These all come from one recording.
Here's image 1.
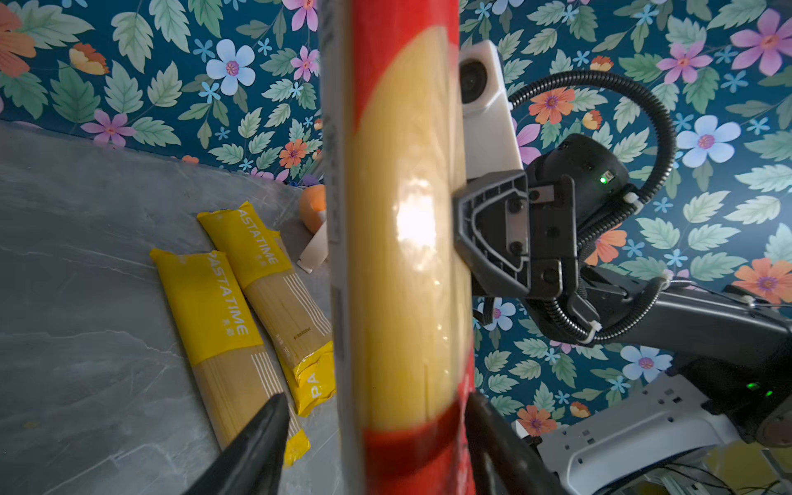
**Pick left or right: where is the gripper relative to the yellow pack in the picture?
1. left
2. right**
2

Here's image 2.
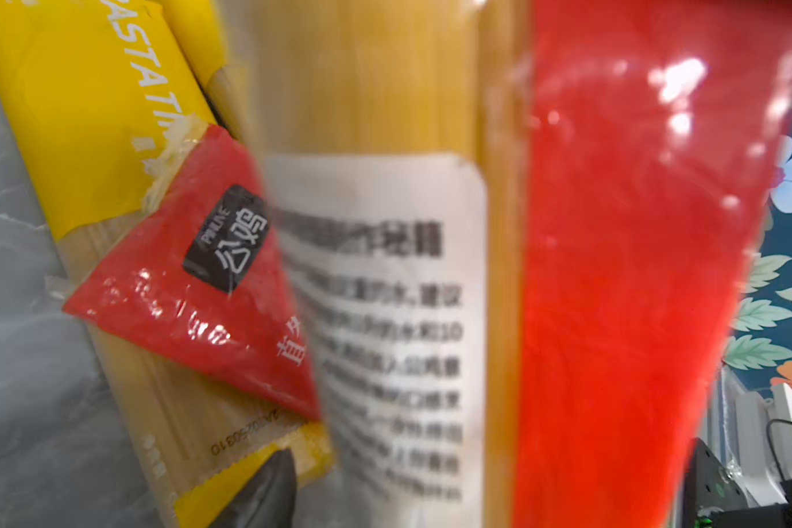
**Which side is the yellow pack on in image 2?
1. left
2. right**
1

